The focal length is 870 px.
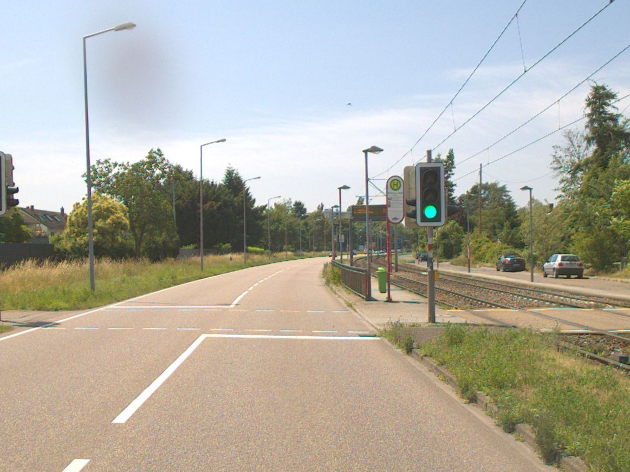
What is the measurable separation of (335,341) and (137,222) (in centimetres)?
6521

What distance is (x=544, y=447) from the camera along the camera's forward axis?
22.4 feet

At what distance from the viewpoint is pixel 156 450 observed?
6747 millimetres

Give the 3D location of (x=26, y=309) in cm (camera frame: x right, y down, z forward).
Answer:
(-774, 189, 2323)

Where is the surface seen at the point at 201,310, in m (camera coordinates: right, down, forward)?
(-3.03, 1.88, 23.17)

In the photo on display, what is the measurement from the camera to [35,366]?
11759mm

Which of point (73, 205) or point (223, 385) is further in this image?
point (73, 205)

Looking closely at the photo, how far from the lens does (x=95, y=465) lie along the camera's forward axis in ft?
20.0

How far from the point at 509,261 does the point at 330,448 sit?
217 ft

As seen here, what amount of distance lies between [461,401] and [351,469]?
3.28 meters

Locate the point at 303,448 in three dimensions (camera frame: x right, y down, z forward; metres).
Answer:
(-0.09, 1.59, 6.85)

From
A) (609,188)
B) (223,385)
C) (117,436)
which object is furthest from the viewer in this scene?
(609,188)

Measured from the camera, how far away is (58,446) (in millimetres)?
6793

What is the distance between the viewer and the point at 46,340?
607 inches

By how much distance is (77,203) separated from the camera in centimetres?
6508

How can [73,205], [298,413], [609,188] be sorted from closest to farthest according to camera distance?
[298,413], [609,188], [73,205]

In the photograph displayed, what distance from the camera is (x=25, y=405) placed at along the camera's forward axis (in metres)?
8.62

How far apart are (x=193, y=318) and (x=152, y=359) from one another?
7744 millimetres

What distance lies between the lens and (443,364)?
1149 centimetres

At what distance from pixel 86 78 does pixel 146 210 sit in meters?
48.8

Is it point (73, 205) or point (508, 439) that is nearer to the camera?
point (508, 439)

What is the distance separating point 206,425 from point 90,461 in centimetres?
147
